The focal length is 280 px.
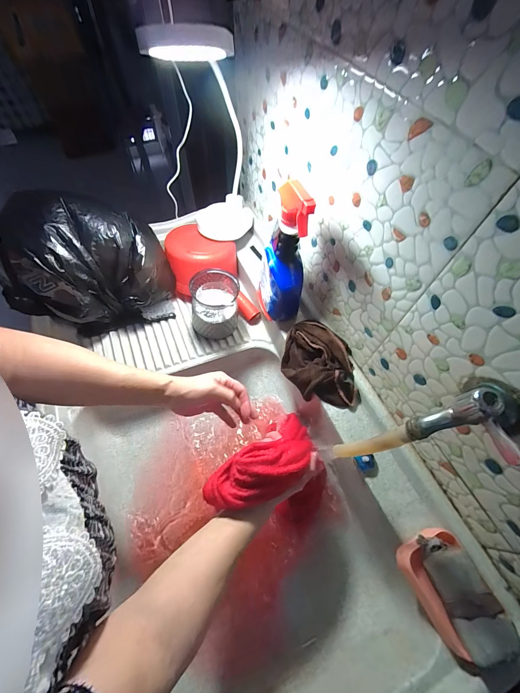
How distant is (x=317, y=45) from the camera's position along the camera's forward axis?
34.8 centimetres

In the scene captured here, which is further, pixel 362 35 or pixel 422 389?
pixel 422 389

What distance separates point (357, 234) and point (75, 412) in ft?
1.931

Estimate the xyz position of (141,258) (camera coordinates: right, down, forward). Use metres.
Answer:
(-0.233, -0.173, 0.546)

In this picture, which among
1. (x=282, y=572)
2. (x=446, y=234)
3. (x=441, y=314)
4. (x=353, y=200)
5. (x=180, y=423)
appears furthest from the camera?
(x=180, y=423)

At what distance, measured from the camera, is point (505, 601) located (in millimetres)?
364

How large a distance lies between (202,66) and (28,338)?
0.502m

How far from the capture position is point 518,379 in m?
0.266

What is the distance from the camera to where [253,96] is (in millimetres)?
534

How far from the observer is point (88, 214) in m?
0.495

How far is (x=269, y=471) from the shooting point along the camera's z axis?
1.301ft

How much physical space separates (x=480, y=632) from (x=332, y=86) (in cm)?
69.4

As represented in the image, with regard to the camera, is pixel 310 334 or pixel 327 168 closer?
pixel 327 168

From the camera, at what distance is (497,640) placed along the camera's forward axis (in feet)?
1.065

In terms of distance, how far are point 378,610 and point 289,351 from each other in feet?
1.569

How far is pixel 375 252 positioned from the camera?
38.3cm

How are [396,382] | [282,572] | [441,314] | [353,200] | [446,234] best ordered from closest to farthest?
[446,234] → [441,314] → [353,200] → [396,382] → [282,572]

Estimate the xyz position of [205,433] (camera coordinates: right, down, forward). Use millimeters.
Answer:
(-129, 204, 648)

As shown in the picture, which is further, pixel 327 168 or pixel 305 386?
pixel 305 386

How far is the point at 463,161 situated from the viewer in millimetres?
244

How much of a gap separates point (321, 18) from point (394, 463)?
0.625m

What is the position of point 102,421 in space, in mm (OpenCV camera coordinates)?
(-346, 164, 607)
